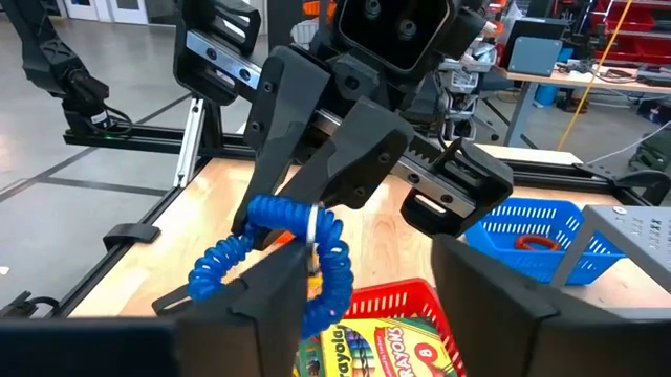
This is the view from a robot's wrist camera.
how far away is the yellow crayon box @ [366, 346] from the camera in this shot
No need to be exact.
259 mm

How far apart are the spot at pixel [389, 194] and the spot at pixel [350, 92] in real space, point to point? No need to be exact.
398 mm

am i right that the spot at pixel [484, 351] is further from camera than the spot at pixel [389, 194]
no

Looking at this photo, what's the depth of the spot at pixel [161, 73]? No need to be exact.
3828 mm

